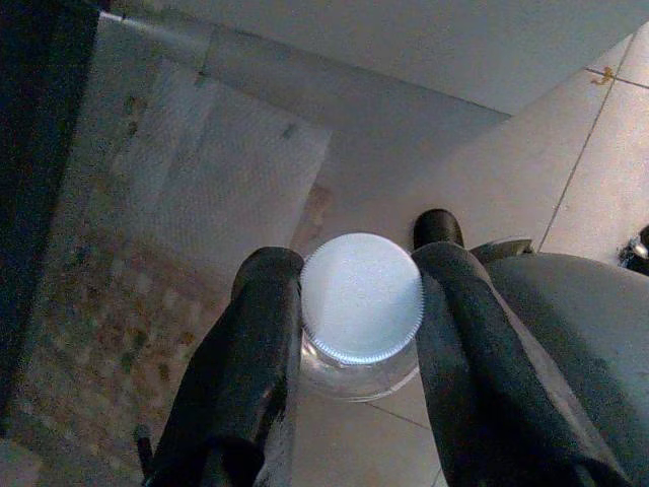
Report the depth value at the white ribbed cap located at (362,297). In inches, please. A rough figure will do. Return JSON.
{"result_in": 3}
From where the camera stands, is point (325,367) or point (422,211) closer? Return JSON.
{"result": "point (325,367)"}
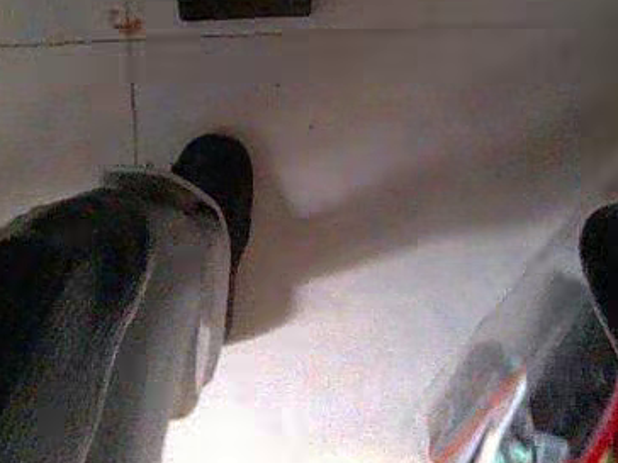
Report the depth value at point (337,0). In inches, please. A rough figure will do. Return JSON.
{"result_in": 23}
From where the camera stands, is point (72,446) or point (462,353) closer? Return JSON.
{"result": "point (72,446)"}
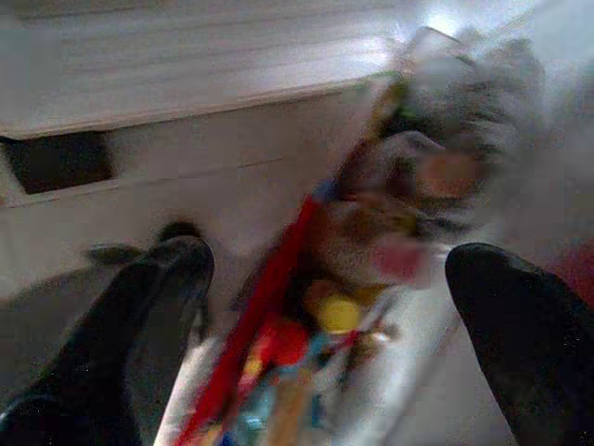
Report the depth value at point (517,292). In inches, please. A rough figure will do. Return JSON.
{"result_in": 3}
From where the camera stands, is point (101,234) or point (534,296) closer? Return JSON.
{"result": "point (534,296)"}
